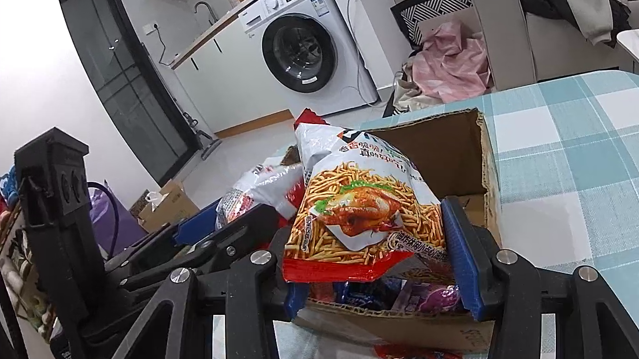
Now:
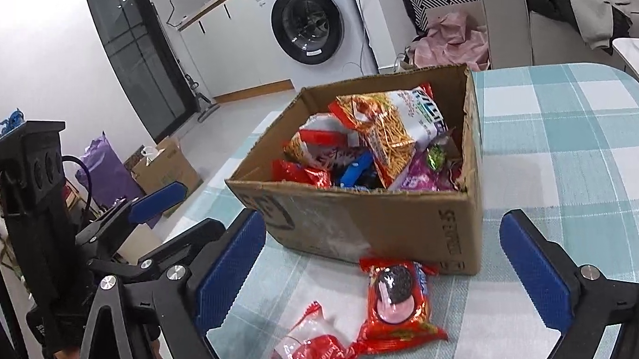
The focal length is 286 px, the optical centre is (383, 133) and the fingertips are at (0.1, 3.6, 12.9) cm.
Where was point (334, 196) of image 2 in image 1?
[339, 312]
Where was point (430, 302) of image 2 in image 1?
out of view
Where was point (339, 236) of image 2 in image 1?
[349, 331]
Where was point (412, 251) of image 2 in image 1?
[432, 345]
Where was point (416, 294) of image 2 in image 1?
out of view
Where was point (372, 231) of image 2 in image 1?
[386, 334]
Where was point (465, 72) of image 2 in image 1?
[478, 122]
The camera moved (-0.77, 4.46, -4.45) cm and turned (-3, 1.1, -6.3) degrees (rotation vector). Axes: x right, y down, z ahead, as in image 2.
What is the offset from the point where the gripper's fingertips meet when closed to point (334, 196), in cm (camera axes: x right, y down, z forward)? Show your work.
Match in image 1: (339, 312)
Lens distortion: too large to triangulate
Depth ≈ 17.9 cm
Right of the camera ≈ -3.1 cm
Down from the camera ≈ 4.1 cm
From the fingertips = (right, down, depth) - fingertips = (-3.1, 4.1, 17.9) - (0.1, 3.6, 12.9) = (-3.2, 0.5, 5.0) cm
Is that point where the fingertips would close? no
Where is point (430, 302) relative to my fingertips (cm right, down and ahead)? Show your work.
Match in image 1: out of view, so can't triangulate
Depth ≈ 19.9 cm
Right of the camera ≈ 3.9 cm
Down from the camera ≈ 13.6 cm
From the fingertips = (right, down, depth) - fingertips = (3.9, 13.6, 19.9) - (0.1, 3.6, 12.9) = (3.8, 10.0, 7.0) cm
Is that point where the fingertips would close? no
